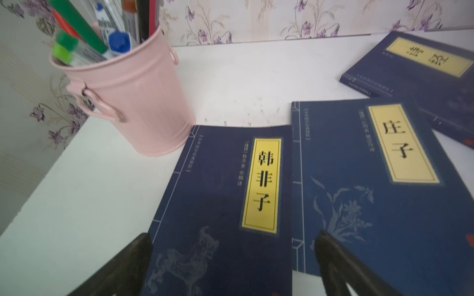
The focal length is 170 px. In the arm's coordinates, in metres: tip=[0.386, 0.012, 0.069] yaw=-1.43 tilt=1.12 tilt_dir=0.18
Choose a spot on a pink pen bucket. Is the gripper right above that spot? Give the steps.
Pink pen bucket: pixel (133, 102)
Spot straight below the gripper: (242, 253)
Gap right in the image ~ -0.094 m
Gap up in the image ~ 0.108 m
Image right, in the arm's axes = (cos(yaw), sin(yaw)) = (cos(-1.43), sin(-1.43)) = (0.140, -0.990)
Image up, in the arm's axes = (-sin(yaw), cos(yaw)) = (0.990, 0.140)
Move = gap right * image right + gap up * image up = -0.094 * (0.140, -0.990) + 0.108 * (0.990, 0.140) = (0.094, 0.108) m
New position = tip + move = (0.386, 0.012) + (0.094, 0.108) = (0.480, 0.120) m
Length of the move = sqrt(0.094**2 + 0.108**2) = 0.143 m
Lined up (within 0.02 m)? 0.143 >= 0.02, so no
